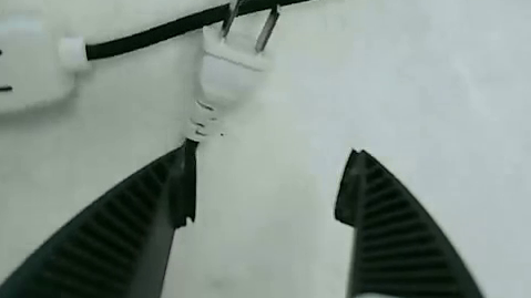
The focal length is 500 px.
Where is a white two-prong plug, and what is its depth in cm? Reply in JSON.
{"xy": [236, 61], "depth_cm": 16.7}
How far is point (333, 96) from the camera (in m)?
0.167
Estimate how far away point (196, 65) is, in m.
0.169
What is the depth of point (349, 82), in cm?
16.5
